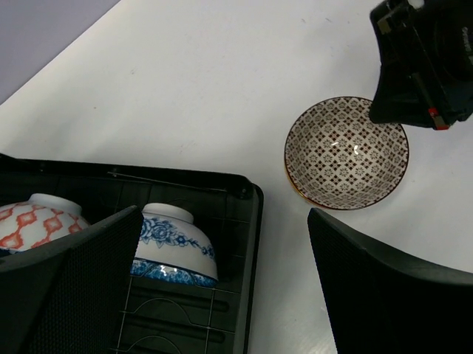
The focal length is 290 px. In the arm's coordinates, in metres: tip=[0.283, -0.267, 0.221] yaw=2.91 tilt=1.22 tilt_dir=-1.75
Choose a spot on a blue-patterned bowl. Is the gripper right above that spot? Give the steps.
Blue-patterned bowl: pixel (174, 247)
Going straight down, the gripper lands at: (255, 248)
Error right in the image ~ -0.051 m
Error up in the image ~ -0.011 m
Image right, in the arm's axes = (cos(yaw), sin(yaw)) = (cos(2.91), sin(2.91)) = (-0.973, 0.230)
Image up, in the arm's axes = (-sin(yaw), cos(yaw)) = (-0.230, -0.973)
Move = error right * image right + error up * image up = -0.051 * (-0.973, 0.230) + (-0.011) * (-0.230, -0.973) = (0.052, -0.001) m
Target = tip + move = (0.283, -0.267) + (0.052, -0.001) = (0.335, -0.268) m
Length of the move = sqrt(0.052**2 + (-0.001)**2) = 0.052 m
Lined up (within 0.02 m)? 0.052 >= 0.02, so no
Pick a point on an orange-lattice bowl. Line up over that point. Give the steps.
Orange-lattice bowl: pixel (37, 221)
Going straight down, the gripper lands at: (255, 248)
Error right in the image ~ -0.181 m
Error up in the image ~ 0.012 m
Image right, in the arm's axes = (cos(yaw), sin(yaw)) = (cos(2.91), sin(2.91)) = (-0.973, 0.230)
Image up, in the arm's axes = (-sin(yaw), cos(yaw)) = (-0.230, -0.973)
Move = error right * image right + error up * image up = -0.181 * (-0.973, 0.230) + 0.012 * (-0.230, -0.973) = (0.173, -0.053) m
Target = tip + move = (0.283, -0.267) + (0.173, -0.053) = (0.456, -0.320) m
Length of the move = sqrt(0.173**2 + (-0.053)**2) = 0.181 m
Lined up before the move (within 0.02 m)? 0.181 >= 0.02, so no
